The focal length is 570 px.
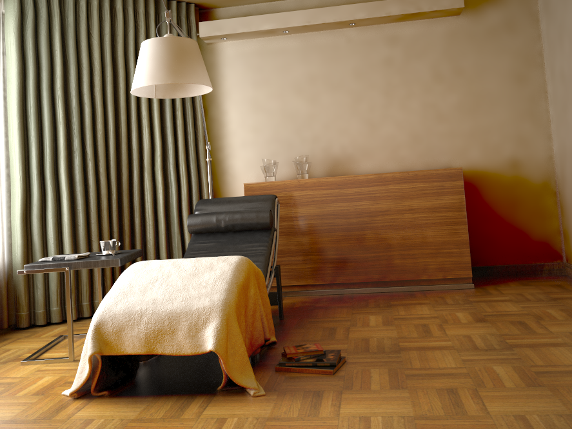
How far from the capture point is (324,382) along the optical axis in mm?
2498

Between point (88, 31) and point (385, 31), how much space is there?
2.42 m

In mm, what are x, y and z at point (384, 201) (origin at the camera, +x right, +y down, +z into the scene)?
(749, -101, 4353)

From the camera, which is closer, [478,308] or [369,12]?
[478,308]

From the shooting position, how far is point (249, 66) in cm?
488

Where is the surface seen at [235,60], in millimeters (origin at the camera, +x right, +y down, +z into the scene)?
(-449, -1355, 4901)

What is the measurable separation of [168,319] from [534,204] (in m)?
3.35

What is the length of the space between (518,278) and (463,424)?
113 inches

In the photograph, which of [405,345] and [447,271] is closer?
[405,345]

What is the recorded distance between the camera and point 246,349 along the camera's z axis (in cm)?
247

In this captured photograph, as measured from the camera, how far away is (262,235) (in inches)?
148

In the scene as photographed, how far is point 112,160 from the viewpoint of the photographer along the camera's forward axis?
4.30 metres

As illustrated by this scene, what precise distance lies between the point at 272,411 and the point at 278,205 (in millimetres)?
2006

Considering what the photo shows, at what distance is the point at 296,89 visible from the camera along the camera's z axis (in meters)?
4.84

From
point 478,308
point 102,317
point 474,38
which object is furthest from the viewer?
point 474,38

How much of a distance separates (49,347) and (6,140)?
150cm

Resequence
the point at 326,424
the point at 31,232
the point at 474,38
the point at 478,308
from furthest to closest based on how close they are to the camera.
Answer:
the point at 474,38, the point at 31,232, the point at 478,308, the point at 326,424

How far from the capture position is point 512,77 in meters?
4.59

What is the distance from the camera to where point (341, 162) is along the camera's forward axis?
4820 mm

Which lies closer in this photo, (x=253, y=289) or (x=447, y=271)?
(x=253, y=289)

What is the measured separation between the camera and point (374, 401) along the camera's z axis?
7.39 ft

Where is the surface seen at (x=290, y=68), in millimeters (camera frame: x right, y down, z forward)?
(40, -1261, 4838)

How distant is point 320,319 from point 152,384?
51.6 inches
